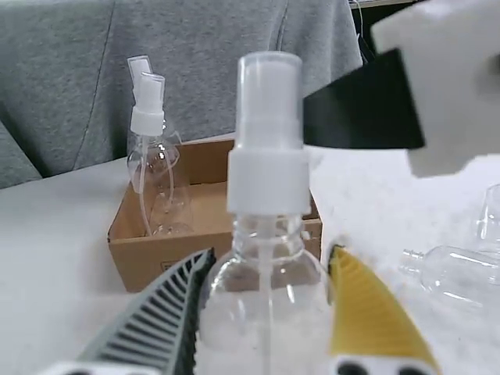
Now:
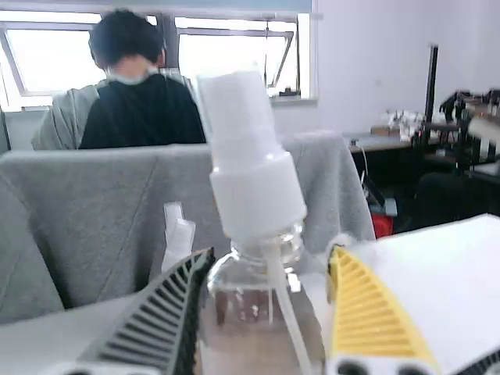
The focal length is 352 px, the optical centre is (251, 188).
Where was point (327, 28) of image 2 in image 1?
out of view
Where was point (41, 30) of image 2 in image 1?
out of view
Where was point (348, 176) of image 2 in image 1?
[343, 28]
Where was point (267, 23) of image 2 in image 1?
out of view
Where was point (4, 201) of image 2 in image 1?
out of view
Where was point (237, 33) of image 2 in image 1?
out of view
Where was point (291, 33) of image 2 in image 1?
out of view
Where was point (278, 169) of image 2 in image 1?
moved
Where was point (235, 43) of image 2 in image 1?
out of view
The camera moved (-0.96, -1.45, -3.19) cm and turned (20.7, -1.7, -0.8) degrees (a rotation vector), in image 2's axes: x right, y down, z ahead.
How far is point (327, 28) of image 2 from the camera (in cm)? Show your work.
Same point in image 1: out of view, so can't triangulate
Depth ≈ 267.4 cm
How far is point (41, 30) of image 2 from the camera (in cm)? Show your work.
Same point in image 1: out of view, so can't triangulate
Depth ≈ 232.5 cm
